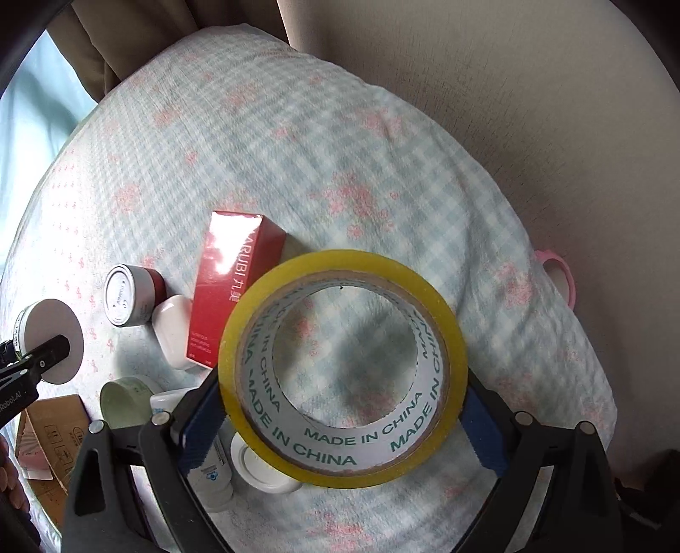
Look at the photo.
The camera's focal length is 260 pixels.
Input: Guess how far the white bottle seen at (212, 480) is from the lens. (in cm)
Output: 13.9 cm
Input: how far away is the yellow tape roll seen at (344, 366) from the camera in this shot
(in cm)
Output: 17.4 cm
Input: Figure out the depth difference between the white soap-like case seen at (173, 332) and the closer white lidded pot seen at (263, 472)
(in cm)
Output: 4.4 cm
Input: Hey, which is nearer the camera, the spot at (562, 315) or the red box seen at (229, 289)?
Output: The red box seen at (229, 289)
